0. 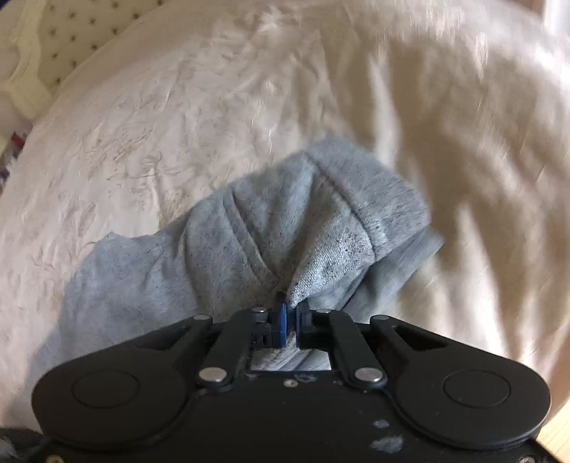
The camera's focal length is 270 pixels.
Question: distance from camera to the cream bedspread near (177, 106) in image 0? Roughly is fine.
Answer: Around 40 cm.

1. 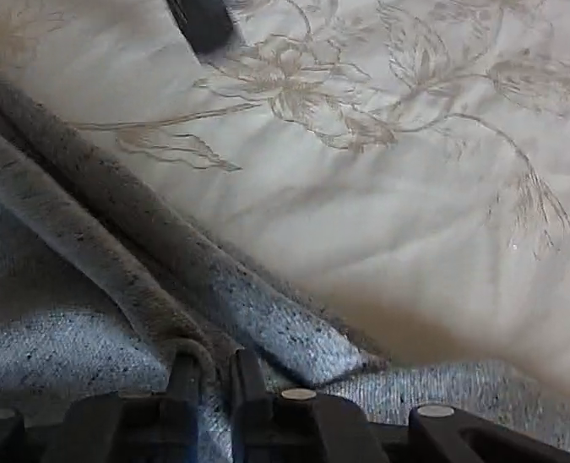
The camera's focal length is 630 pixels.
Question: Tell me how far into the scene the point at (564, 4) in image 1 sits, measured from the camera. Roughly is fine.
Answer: Its depth is about 37 cm.

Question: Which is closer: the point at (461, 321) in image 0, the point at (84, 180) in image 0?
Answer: the point at (461, 321) in image 0

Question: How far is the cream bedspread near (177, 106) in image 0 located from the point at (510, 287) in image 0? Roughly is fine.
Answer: Just about 52 cm.

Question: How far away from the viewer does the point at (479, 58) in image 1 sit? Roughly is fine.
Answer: The depth is 32 cm.

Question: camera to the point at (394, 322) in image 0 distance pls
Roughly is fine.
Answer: 9 cm, roughly.

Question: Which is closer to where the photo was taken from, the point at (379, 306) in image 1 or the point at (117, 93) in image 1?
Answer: The point at (379, 306) in image 1 is closer to the camera.

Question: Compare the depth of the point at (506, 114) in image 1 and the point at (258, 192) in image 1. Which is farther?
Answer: It's the point at (506, 114) in image 1.

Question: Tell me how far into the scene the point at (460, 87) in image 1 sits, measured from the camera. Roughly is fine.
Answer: Around 31 cm.

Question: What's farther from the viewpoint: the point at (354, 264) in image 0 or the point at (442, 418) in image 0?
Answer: Probably the point at (354, 264) in image 0.

